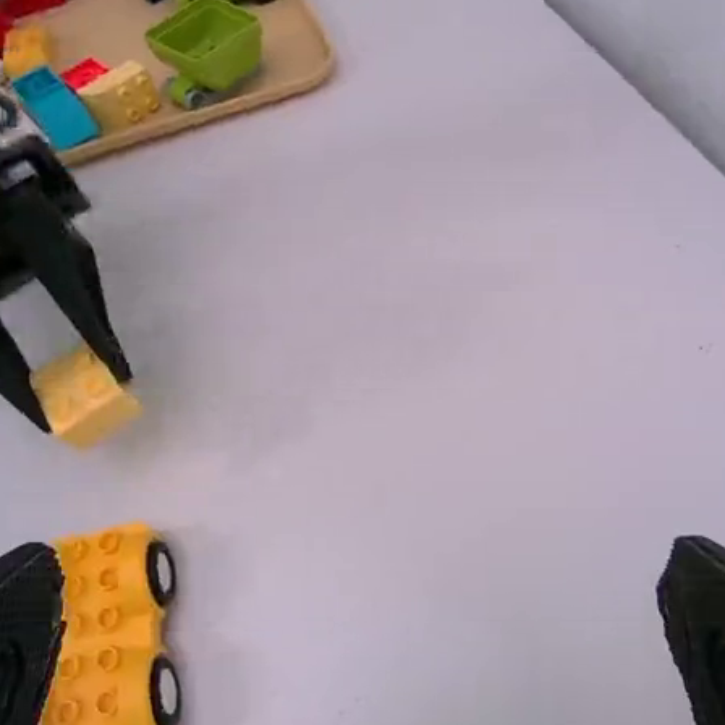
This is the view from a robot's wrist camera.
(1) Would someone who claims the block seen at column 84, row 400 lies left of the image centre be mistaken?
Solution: no
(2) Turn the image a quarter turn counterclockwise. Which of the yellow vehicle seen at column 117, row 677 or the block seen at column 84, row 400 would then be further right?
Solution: the yellow vehicle
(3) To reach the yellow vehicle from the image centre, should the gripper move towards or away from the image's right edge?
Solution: away from
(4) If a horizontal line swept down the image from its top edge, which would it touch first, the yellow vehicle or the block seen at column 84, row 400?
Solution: the block
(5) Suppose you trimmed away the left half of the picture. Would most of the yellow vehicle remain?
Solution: no
